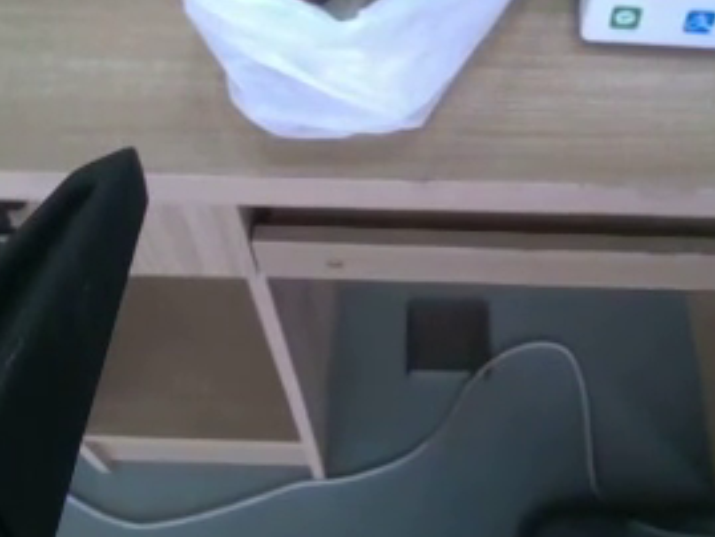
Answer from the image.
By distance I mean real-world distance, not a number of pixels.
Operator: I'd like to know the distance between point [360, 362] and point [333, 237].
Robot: About 61.4 centimeters
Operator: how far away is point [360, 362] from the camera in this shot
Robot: About 116.1 centimeters
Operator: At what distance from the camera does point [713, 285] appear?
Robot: About 57.9 centimeters
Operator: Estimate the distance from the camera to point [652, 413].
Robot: About 110.7 centimeters
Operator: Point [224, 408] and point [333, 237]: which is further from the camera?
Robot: Point [224, 408]
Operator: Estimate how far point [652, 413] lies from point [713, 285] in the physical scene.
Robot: About 57.1 centimeters
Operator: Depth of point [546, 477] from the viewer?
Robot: About 107.7 centimeters
